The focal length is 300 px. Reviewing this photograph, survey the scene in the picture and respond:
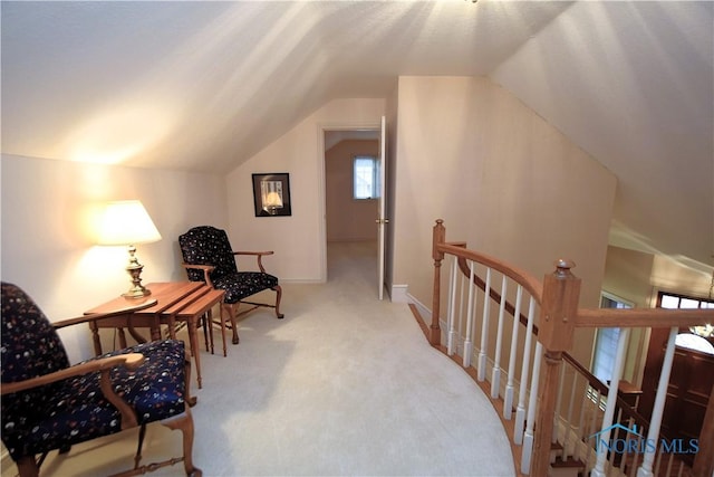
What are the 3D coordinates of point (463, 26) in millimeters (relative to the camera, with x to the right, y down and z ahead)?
(759, -1510, 2125)

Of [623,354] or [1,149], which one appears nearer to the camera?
[623,354]

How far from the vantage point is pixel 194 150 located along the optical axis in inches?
104

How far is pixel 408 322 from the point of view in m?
2.89

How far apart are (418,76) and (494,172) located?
1.30 metres

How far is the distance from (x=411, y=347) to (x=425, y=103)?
245 centimetres

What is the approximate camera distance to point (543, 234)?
10.6 ft

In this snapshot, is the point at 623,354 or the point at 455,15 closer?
the point at 623,354

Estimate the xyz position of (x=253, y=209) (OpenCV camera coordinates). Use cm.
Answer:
(-138, -39, 398)

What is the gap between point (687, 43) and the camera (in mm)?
1540

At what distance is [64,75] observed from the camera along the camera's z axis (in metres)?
1.23

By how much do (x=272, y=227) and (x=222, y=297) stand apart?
1.90 m

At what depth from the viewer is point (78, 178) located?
181 cm

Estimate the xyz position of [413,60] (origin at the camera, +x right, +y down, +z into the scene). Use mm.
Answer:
(509, -1604, 2697)

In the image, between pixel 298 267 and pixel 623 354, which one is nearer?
pixel 623 354

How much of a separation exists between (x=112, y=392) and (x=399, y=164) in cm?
290

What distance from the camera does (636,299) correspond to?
15.2 ft

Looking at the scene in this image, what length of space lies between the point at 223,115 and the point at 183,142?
0.39 m

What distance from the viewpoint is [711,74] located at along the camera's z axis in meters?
1.59

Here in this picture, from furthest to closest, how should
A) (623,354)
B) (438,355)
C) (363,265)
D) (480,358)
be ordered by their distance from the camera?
(363,265), (438,355), (480,358), (623,354)

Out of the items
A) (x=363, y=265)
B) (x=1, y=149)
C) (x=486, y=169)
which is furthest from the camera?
(x=363, y=265)

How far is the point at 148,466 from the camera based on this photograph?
1288mm

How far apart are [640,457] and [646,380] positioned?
2.68 m
